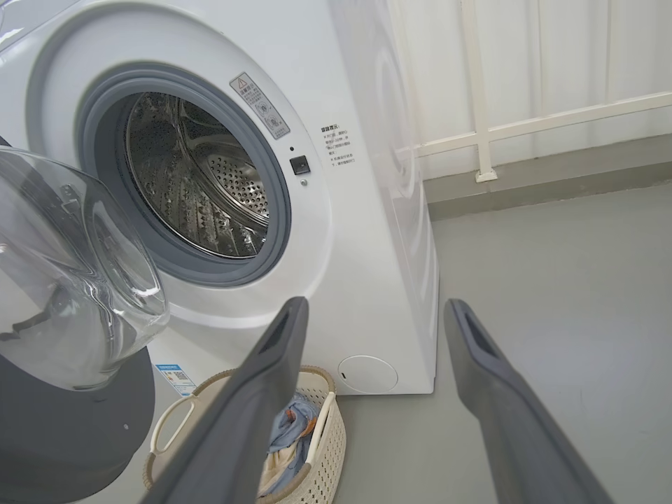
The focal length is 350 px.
<question>need distance point [504, 179] to point [556, 157]
Answer in cm. Roughly is fine.</question>
<answer>23 centimeters</answer>
<question>Which of point [662, 114] and point [49, 132] is at the greater distance from the camera?</question>
<answer>point [662, 114]</answer>
<question>Camera-to-point [399, 162] range (cm)? Roughly is fine.</question>
<answer>54 centimeters</answer>
<question>What distance separates point [346, 60] from the camera (cm)? Roughly is fine.</question>
<answer>35 centimeters</answer>
<question>Can you tell how far point [556, 157] is from the camera (cm)? Roughly is fine.</question>
<answer>114 centimeters</answer>
<question>What's the distance to point [504, 179] from the camera position (cm)? Roughly is fine.</question>
<answer>112 centimeters</answer>
<question>Estimate depth: point [626, 141]. Answer in cm. Roughly is fine.</question>
<answer>107 centimeters</answer>
